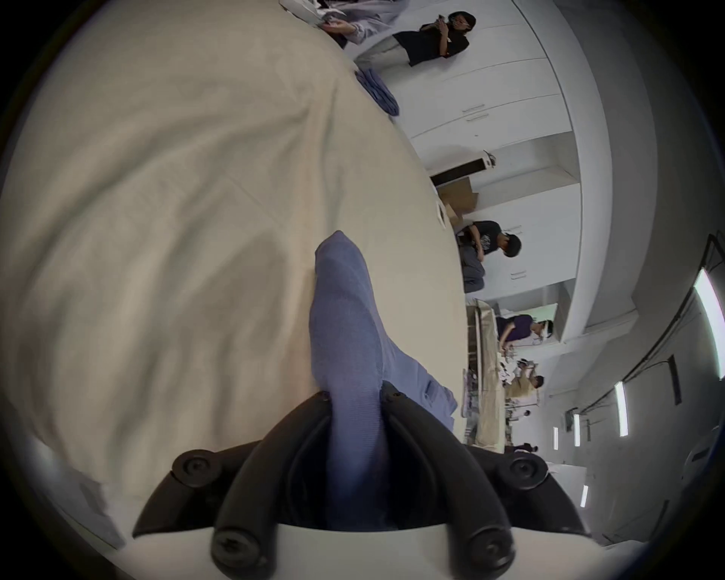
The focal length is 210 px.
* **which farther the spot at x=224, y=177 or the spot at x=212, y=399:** the spot at x=224, y=177
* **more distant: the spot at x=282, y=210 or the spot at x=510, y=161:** the spot at x=510, y=161
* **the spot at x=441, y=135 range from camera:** 184cm
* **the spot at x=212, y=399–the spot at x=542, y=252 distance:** 378cm
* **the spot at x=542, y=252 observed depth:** 250cm
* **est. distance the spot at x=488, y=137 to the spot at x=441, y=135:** 53cm
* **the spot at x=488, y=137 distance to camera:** 168cm
